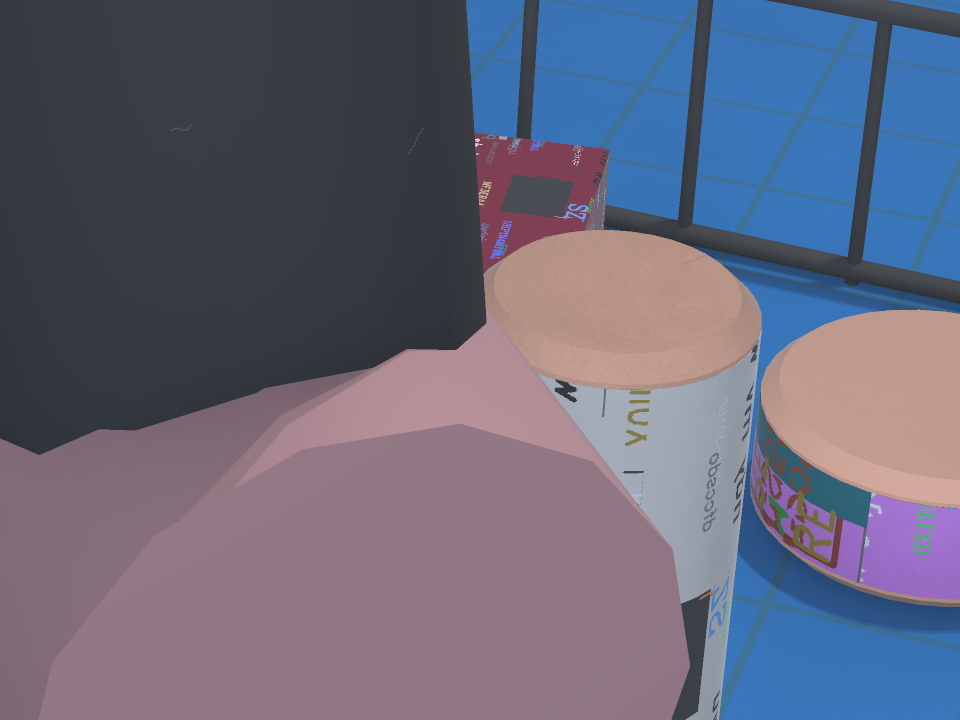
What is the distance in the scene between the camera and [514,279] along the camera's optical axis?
54.4cm

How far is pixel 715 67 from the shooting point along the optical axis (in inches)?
36.99

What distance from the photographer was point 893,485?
0.678 m

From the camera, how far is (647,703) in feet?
1.283

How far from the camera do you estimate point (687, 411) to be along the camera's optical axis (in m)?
0.529

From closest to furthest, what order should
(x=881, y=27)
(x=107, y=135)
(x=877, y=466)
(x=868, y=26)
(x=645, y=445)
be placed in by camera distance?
(x=107, y=135)
(x=645, y=445)
(x=877, y=466)
(x=881, y=27)
(x=868, y=26)

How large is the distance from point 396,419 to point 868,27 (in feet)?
2.098

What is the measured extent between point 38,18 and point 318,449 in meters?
0.059

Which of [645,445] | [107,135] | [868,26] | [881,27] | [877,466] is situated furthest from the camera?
[868,26]

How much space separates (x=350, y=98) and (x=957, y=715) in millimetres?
353

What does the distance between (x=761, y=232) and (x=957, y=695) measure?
21.4 cm

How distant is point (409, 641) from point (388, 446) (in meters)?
0.030

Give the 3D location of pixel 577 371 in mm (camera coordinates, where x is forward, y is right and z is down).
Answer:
(524, 17, 2)

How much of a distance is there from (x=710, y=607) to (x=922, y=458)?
0.140 meters

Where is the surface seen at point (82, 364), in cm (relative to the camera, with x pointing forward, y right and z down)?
(36.2, -4.8, 0.1)

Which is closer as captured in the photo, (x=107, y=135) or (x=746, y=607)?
(x=107, y=135)

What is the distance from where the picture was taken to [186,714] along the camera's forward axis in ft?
1.192

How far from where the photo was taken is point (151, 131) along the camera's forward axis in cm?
34.1

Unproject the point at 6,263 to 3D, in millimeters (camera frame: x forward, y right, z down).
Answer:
(359, -57, -12)

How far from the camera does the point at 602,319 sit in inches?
21.00

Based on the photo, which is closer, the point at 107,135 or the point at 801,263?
the point at 107,135

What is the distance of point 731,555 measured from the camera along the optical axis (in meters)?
0.561
